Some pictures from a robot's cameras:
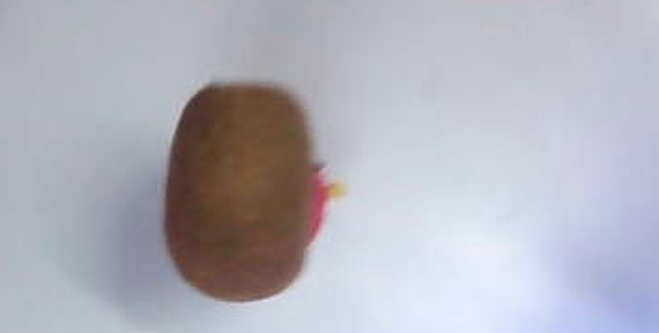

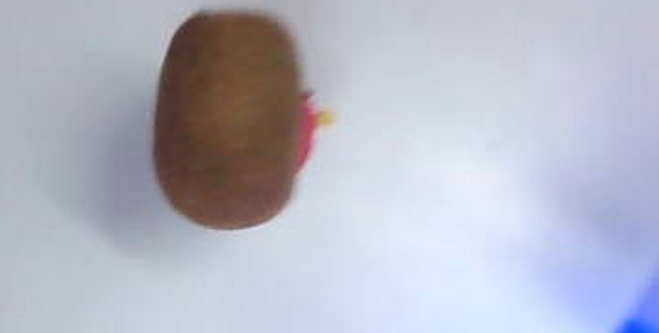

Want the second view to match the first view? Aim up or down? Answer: up
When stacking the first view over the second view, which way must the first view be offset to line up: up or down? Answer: up
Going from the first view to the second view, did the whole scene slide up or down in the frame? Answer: up
